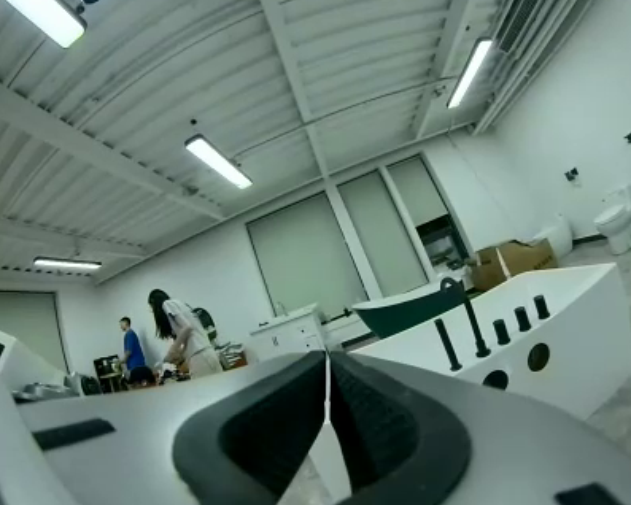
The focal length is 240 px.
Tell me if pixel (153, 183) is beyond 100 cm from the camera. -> Yes.
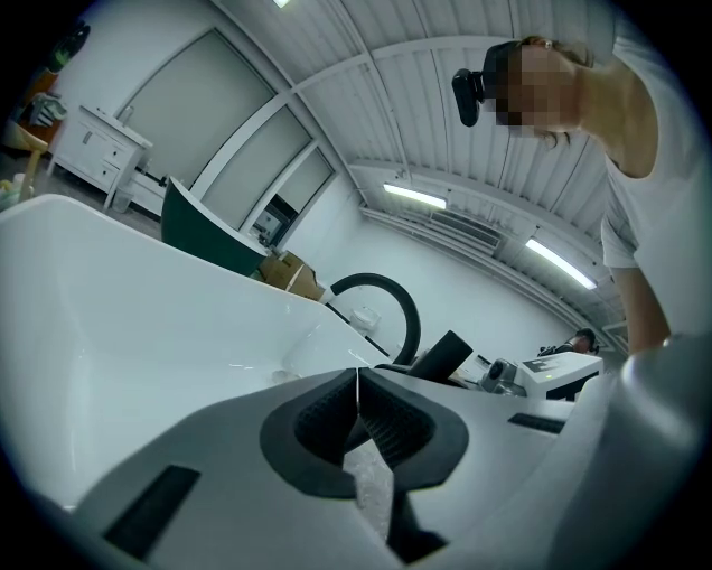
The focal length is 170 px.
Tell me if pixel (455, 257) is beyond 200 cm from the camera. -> Yes.
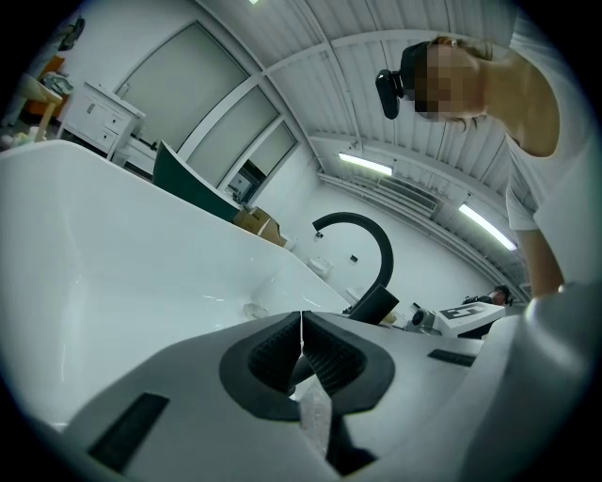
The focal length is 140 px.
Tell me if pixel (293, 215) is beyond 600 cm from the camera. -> No.
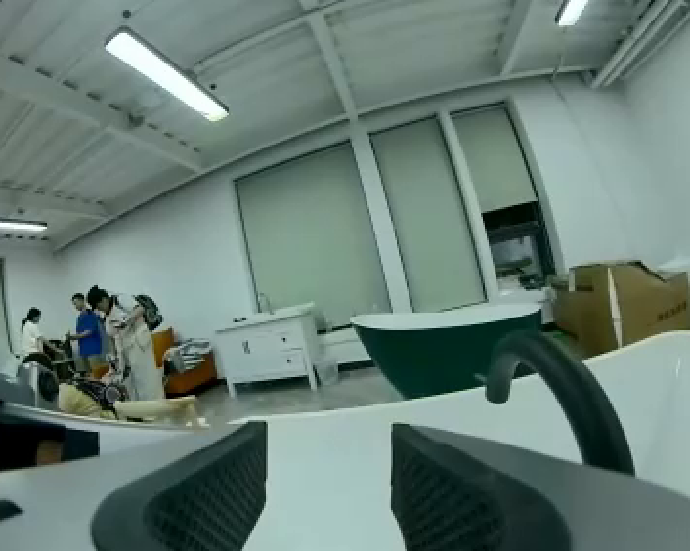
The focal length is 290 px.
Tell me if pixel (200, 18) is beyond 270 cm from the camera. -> No.
